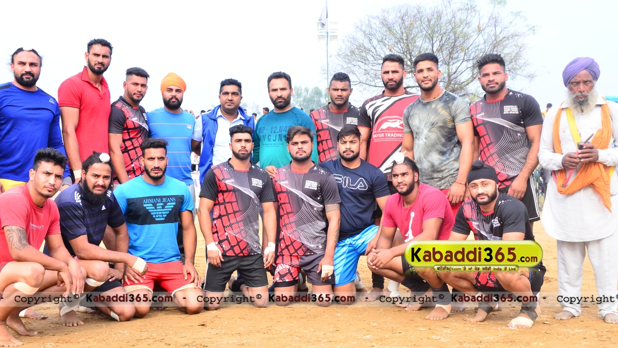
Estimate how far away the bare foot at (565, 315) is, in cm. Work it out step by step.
Edge pixels: (553, 317), (572, 313)
True size ≈ 12.9 cm
Size in the image = √((572 - 553)² + (317 - 313)²) = 19 px
Focal length ≈ 810 px
Distance = focal length · true size / size in the image = 810 · 12.9 / 19 = 549.9 cm
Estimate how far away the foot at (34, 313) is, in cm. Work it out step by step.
Edge pixels: (19, 313), (47, 317)
True size ≈ 19.2 cm
Size in the image = √((47 - 19)² + (317 - 313)²) = 28 px
Distance = focal length · true size / size in the image = 810 · 19.2 / 28 = 555.4 cm
